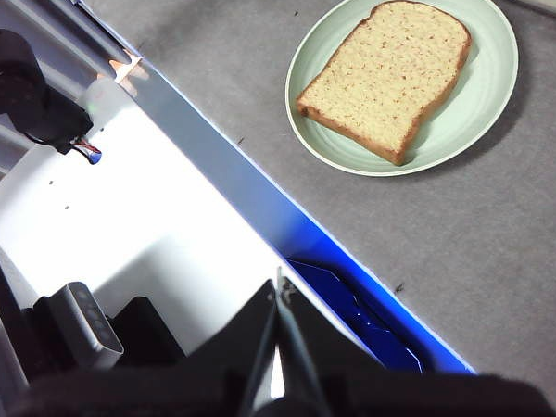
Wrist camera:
In camera coordinates, point [358, 110] has a depth of 0.37 m.
Between the plate located at [494, 90] and point [189, 269], the nearer to the camera turns out to be the plate located at [494, 90].
Point [498, 334] lies at roughly 0.30 m from the camera.
Between point [301, 194] and point [145, 172], the greater distance from the camera belongs to point [145, 172].
